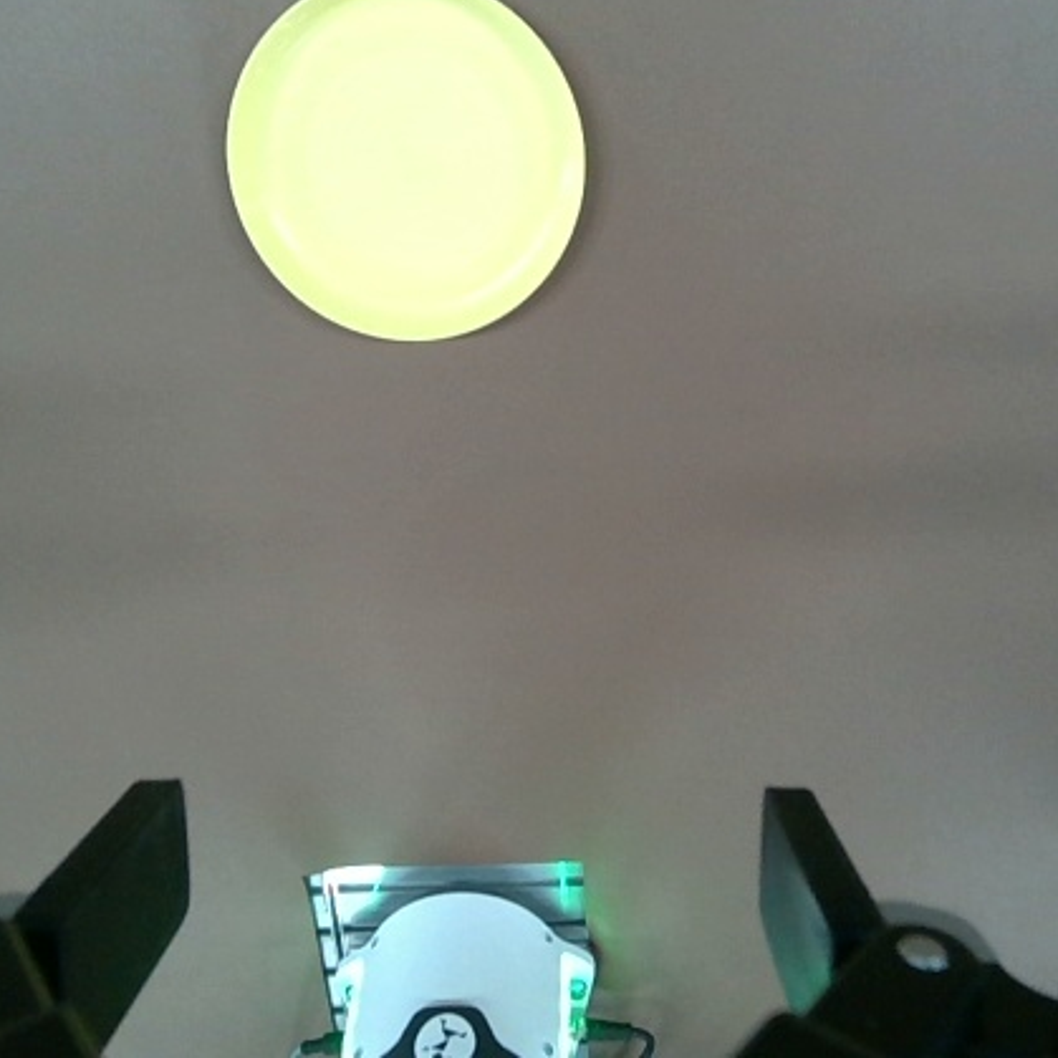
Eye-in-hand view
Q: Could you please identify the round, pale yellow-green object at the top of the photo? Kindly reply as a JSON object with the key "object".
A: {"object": "plate"}
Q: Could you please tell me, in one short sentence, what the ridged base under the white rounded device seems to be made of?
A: It seems to be made of metal.
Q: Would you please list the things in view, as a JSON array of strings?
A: ["yellow plate", "white rounded device with green lights", "ridged metal base", "cables", "black gripper fingers", "grey-brown surface"]
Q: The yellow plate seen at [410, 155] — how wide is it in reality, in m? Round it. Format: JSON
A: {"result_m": 0.19}
